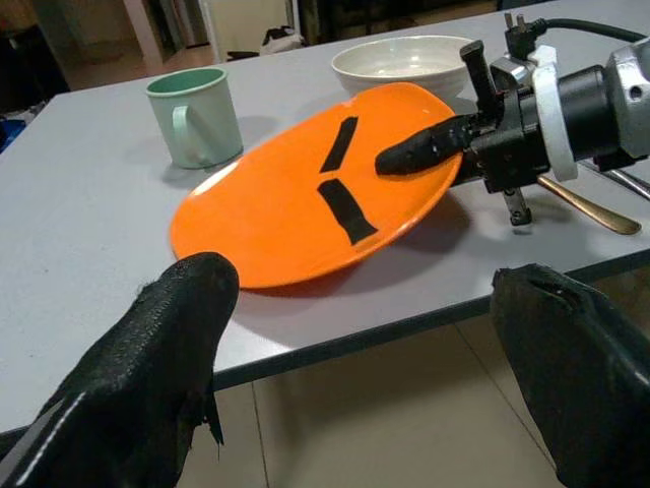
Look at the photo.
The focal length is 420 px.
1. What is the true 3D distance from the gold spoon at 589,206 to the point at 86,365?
About 32.4 centimetres
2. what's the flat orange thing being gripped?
An orange plate
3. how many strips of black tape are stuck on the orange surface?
Two strips
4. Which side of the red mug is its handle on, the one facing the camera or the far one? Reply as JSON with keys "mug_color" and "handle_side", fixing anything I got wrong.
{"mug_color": "light green, not red", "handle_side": "facing the camera"}
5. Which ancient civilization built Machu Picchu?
The Inca built Machu Picchu in the 15th century.
